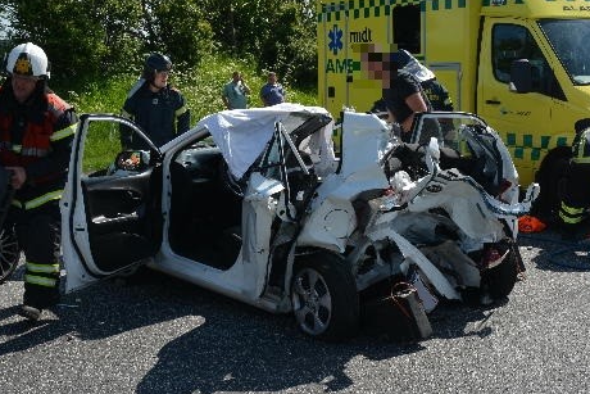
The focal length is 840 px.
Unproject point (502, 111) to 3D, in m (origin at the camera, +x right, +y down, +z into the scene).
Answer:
(2.30, -0.95, 9.19)

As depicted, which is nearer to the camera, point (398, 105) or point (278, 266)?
point (278, 266)

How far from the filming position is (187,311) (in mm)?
6030

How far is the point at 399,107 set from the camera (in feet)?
22.5

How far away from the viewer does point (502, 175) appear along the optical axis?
19.3 ft

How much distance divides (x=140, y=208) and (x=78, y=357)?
1327 millimetres

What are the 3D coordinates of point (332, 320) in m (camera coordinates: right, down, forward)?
(0.23, 0.75, 5.14)

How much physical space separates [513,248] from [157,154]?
2675mm

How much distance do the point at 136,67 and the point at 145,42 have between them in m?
2.07

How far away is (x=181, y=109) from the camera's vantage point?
7.85m

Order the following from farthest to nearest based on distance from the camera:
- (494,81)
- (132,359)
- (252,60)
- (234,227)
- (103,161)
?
(252,60) > (103,161) > (494,81) > (234,227) > (132,359)

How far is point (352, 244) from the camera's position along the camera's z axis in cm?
534

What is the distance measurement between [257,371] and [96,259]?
1568 millimetres

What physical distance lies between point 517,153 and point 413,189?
4277mm

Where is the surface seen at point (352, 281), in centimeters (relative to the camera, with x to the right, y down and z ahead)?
(35, 52, 513)

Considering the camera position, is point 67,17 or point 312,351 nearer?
point 312,351

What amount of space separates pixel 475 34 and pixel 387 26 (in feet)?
5.53

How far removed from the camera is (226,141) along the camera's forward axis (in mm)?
5618

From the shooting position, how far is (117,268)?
5.92 metres

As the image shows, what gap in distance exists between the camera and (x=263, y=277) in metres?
5.49

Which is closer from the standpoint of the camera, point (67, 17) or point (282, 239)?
point (282, 239)

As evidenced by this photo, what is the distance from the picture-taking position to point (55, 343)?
5431 mm

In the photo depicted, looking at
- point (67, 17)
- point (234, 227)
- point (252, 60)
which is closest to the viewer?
point (234, 227)
